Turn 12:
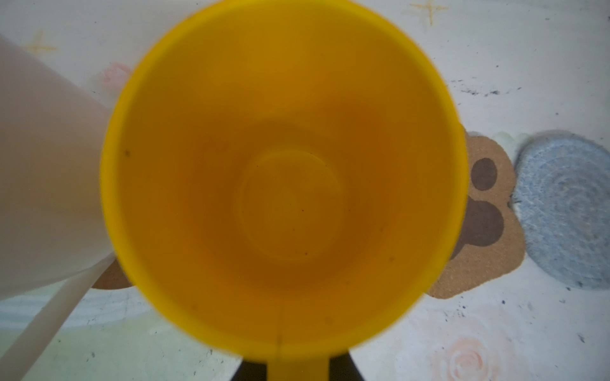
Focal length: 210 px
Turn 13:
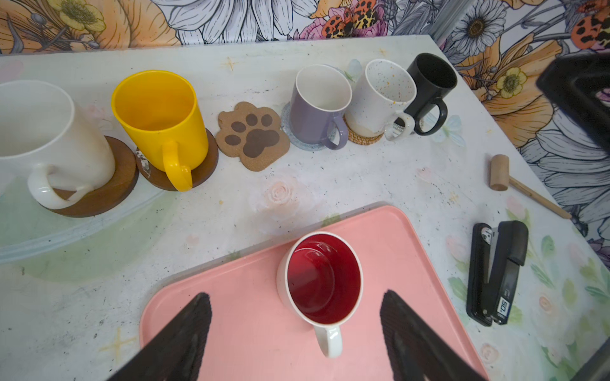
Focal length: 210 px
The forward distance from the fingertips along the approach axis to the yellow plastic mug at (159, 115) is 24 centimetres.
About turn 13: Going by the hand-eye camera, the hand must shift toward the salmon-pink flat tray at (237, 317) down.
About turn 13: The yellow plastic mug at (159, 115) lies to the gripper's left.
